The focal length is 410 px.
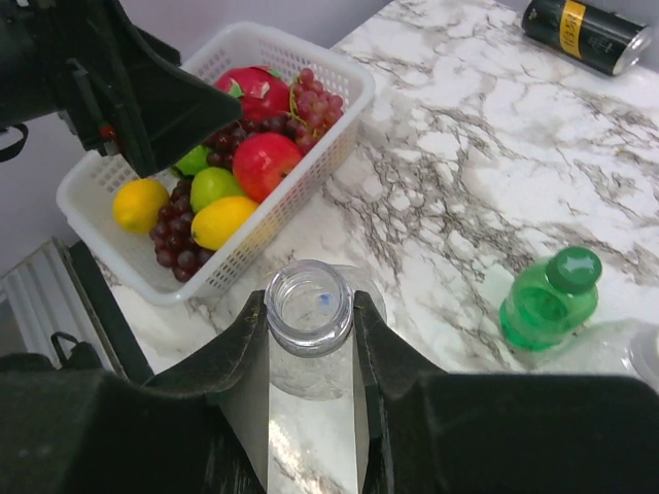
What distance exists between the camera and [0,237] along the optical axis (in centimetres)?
55.5

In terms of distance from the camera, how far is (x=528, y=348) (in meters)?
0.380

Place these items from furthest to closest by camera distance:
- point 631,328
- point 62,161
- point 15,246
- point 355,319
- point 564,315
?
point 15,246, point 62,161, point 564,315, point 631,328, point 355,319

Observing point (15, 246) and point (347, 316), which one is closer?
point (347, 316)

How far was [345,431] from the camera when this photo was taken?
402 mm

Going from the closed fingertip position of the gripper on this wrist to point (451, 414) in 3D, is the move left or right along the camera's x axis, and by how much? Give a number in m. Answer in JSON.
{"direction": "right", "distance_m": 0.016}

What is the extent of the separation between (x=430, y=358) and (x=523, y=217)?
0.192 metres

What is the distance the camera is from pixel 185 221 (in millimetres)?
472

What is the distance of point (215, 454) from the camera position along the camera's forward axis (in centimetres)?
6.2

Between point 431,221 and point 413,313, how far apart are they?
0.114 meters

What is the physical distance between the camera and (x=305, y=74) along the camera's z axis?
48.8 centimetres

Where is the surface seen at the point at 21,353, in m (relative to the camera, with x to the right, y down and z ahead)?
(-0.300, 0.101, 0.385)

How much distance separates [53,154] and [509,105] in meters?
0.602

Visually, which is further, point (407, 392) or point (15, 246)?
point (15, 246)

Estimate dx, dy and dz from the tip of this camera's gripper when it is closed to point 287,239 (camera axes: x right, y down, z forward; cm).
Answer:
(-5.0, -3.2, 36.2)

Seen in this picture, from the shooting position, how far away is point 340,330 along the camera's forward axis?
129 millimetres

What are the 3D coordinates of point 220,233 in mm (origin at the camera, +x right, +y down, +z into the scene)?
(-116, -17, 420)

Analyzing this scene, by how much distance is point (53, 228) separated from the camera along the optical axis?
595 mm

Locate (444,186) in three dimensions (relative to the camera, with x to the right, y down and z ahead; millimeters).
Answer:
(137, -76, 494)

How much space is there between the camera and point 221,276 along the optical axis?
0.450 metres

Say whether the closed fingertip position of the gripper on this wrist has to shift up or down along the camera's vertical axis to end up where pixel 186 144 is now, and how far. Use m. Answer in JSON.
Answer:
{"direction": "up", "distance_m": 0.086}

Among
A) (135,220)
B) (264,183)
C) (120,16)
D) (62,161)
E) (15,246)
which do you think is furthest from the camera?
(15,246)

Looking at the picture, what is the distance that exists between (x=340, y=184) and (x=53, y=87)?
1.173 ft

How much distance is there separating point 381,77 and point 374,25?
4.74 inches

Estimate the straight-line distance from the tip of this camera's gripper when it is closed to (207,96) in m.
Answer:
0.168

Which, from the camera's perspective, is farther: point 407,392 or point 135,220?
point 135,220

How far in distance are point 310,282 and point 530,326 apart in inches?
10.25
